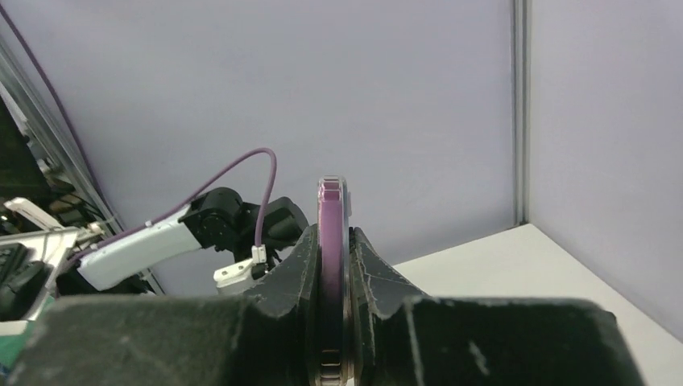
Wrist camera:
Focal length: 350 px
(1) distance from camera to the surface at column 590, row 96?
a. 65.1 centimeters
b. 41.5 centimeters
c. 102.0 centimeters
d. 159.8 centimeters
Solution: a
(2) Please report the distance between the lens and the phone at column 330, row 211.
a. 12.2 centimeters
b. 7.0 centimeters
Solution: a
(3) Is it the surface at column 297, row 366 or the surface at column 631, row 32 that's closer to the camera?
a. the surface at column 631, row 32
b. the surface at column 297, row 366
Solution: b
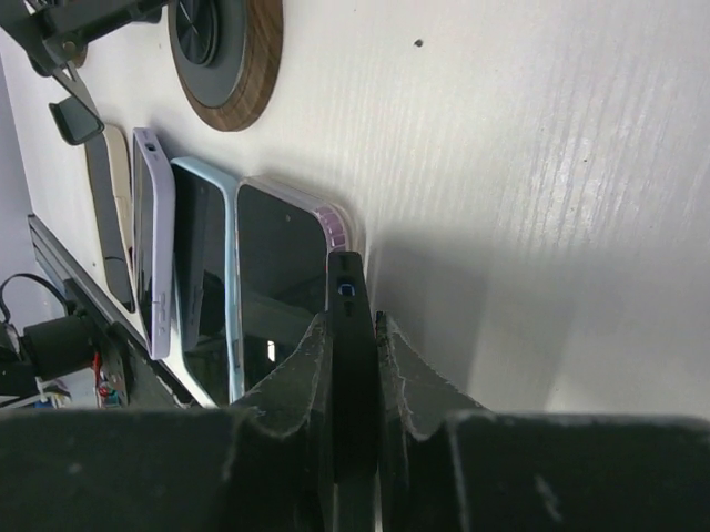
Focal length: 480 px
(4) distance from camera to the dark phone at column 279, row 266?
a. 6.7 centimeters
b. 3.7 centimeters
c. 12.0 centimeters
d. 21.5 centimeters
Solution: d
(5) Please report the distance between the lens and the surface at column 310, row 251.
a. 13.1 centimeters
b. 19.5 centimeters
Solution: b
(6) Is it the surface at column 416, row 100 or the surface at column 263, row 109 that's closer to the camera?
a. the surface at column 263, row 109
b. the surface at column 416, row 100
Solution: b
